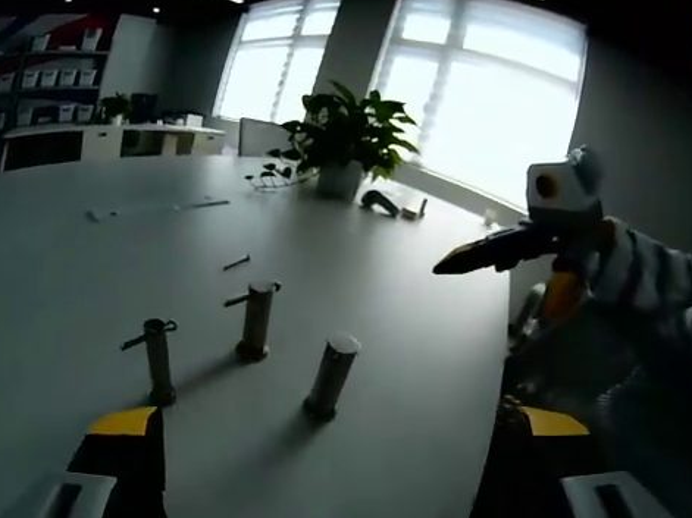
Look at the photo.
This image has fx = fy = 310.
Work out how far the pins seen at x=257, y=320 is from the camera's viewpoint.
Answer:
0.22 meters
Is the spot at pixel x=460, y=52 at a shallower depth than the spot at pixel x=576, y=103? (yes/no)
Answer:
no
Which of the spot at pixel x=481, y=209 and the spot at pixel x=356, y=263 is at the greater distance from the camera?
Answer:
the spot at pixel x=481, y=209
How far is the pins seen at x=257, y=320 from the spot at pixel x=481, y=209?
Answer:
2.39 meters
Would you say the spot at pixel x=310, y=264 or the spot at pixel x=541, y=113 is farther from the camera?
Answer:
the spot at pixel x=541, y=113
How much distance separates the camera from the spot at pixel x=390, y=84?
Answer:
2.48 meters
